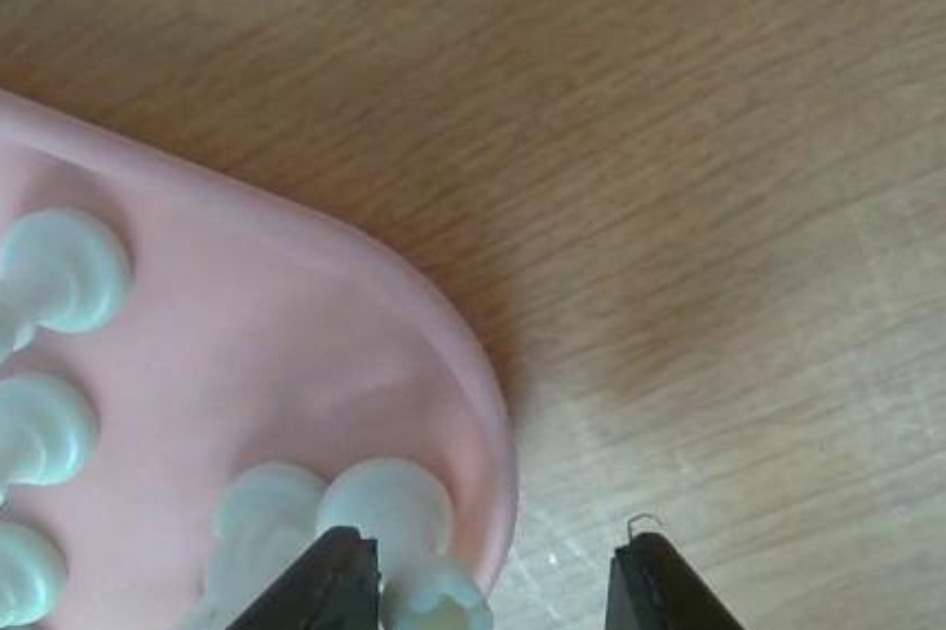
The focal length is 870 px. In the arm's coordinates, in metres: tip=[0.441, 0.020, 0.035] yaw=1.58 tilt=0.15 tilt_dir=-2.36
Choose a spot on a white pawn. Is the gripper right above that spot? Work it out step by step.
White pawn: at (65, 268)
Going straight down, the gripper lands at: (501, 579)
Error right in the picture ≈ -0.054 m
Error up in the picture ≈ 0.029 m
Picture right, in the arm's axes = (cos(yaw), sin(yaw)) = (cos(1.58), sin(1.58)) = (-0.009, 1.000)
Picture up, in the arm's axes = (-sin(yaw), cos(yaw)) = (-1.000, -0.009)
Move = error right × picture right + error up × picture up = -0.054 × (-0.009, 1.000) + 0.029 × (-1.000, -0.009) = (-0.029, -0.054) m
New position = tip + move = (0.441, 0.020) + (-0.029, -0.054) = (0.412, -0.034) m
Length of the move = √((-0.029)² + (-0.054)²) = 0.061 m
Lined up (within 0.02 m)? 0.061 ≥ 0.02, so no
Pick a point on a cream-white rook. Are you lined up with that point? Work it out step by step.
Cream-white rook: at (438, 617)
Going straight down, the gripper lands at: (501, 579)
Error right in the picture ≈ -0.006 m
Error up in the picture ≈ 0.002 m
Picture right, in the arm's axes = (cos(yaw), sin(yaw)) = (cos(1.58), sin(1.58)) = (-0.009, 1.000)
Picture up, in the arm's axes = (-sin(yaw), cos(yaw)) = (-1.000, -0.009)
Move = error right × picture right + error up × picture up = -0.006 × (-0.009, 1.000) + 0.002 × (-1.000, -0.009) = (-0.002, -0.006) m
New position = tip + move = (0.441, 0.020) + (-0.002, -0.006) = (0.439, 0.014) m
Length of the move = √((-0.002)² + (-0.006)²) = 0.006 m
Lined up (within 0.02 m)? 0.006 < 0.02, so yes
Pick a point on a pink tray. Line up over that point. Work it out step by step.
Pink tray: at (272, 334)
Going straight down, the gripper lands at: (501, 579)
Error right in the picture ≈ -0.032 m
Error up in the picture ≈ 0.019 m
Picture right, in the arm's axes = (cos(yaw), sin(yaw)) = (cos(1.58), sin(1.58)) = (-0.009, 1.000)
Picture up, in the arm's axes = (-sin(yaw), cos(yaw)) = (-1.000, -0.009)
Move = error right × picture right + error up × picture up = -0.032 × (-0.009, 1.000) + 0.019 × (-1.000, -0.009) = (-0.019, -0.032) m
New position = tip + move = (0.441, 0.020) + (-0.019, -0.032) = (0.422, -0.012) m
Length of the move = √((-0.019)² + (-0.032)²) = 0.037 m
Lined up already (within 0.02 m)? 0.037 ≥ 0.02, so no
